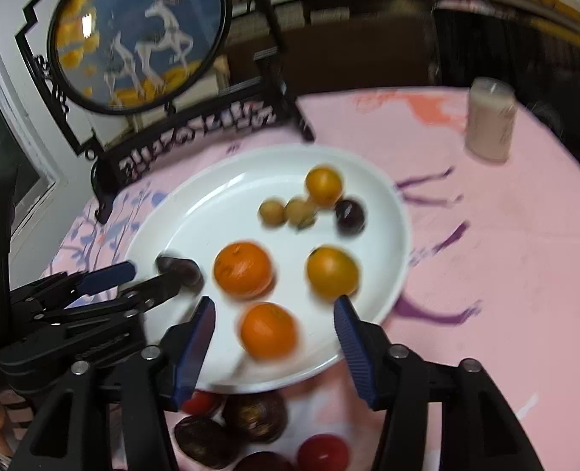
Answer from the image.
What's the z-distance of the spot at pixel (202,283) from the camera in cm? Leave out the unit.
21.9

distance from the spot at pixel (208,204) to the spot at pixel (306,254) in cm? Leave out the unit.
13.7

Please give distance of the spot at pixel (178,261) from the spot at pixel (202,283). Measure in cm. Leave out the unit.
3.3

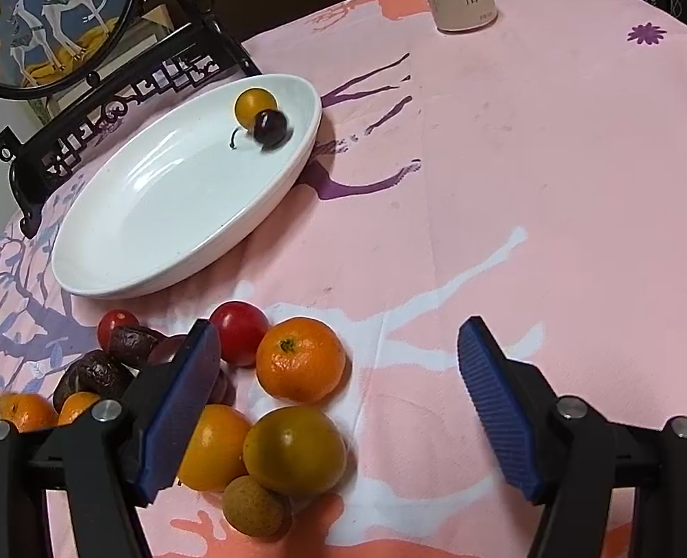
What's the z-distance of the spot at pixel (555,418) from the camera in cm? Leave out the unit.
7.5

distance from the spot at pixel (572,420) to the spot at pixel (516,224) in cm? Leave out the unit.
13.3

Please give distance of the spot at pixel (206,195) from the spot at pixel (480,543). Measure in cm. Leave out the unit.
29.1

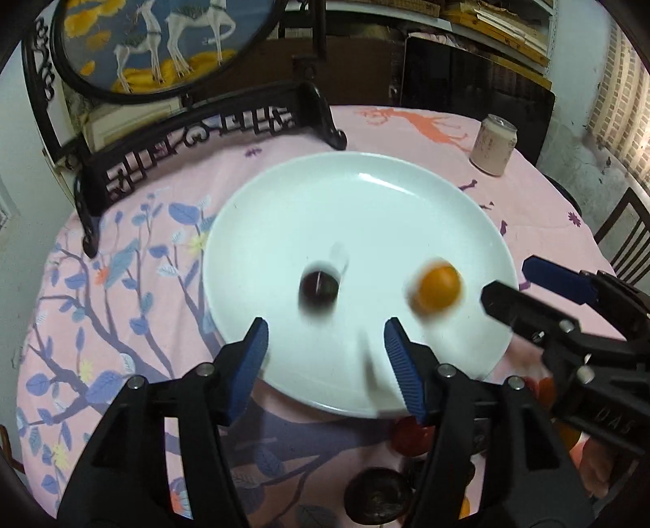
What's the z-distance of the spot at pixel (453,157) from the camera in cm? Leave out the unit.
34.4

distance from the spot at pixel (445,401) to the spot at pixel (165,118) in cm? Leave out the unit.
36.7

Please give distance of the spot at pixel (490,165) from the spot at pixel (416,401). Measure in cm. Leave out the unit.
38.7

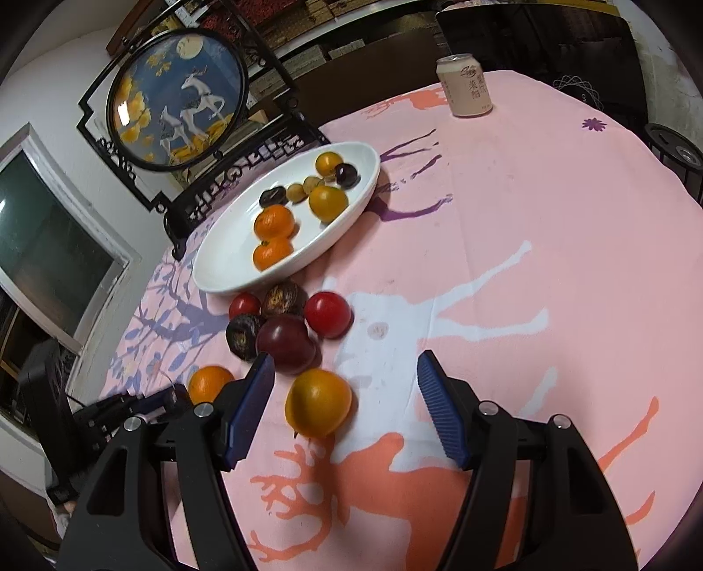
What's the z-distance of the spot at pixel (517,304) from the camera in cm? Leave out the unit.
13.3

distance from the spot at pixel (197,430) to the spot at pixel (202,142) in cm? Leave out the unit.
53.8

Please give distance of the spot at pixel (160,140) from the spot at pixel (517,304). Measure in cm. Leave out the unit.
60.5

